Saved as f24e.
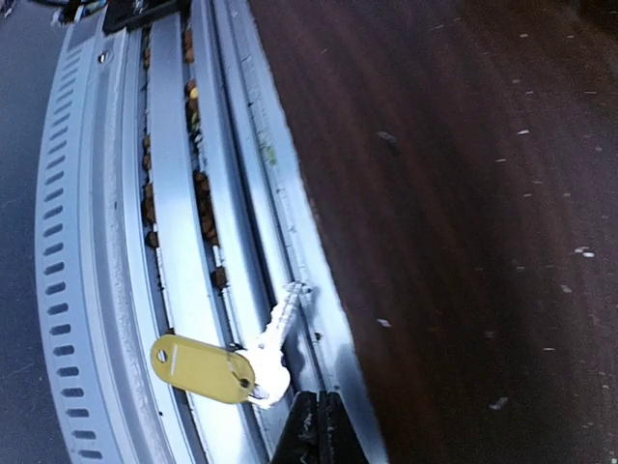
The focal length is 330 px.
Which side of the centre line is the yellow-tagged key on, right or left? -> left
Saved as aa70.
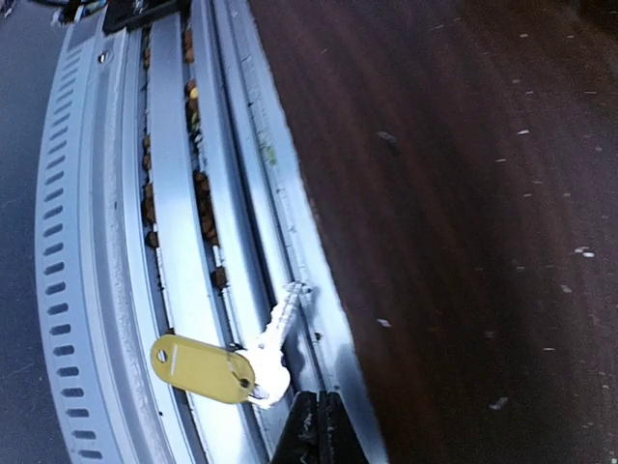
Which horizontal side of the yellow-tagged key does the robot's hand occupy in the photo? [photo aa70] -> right
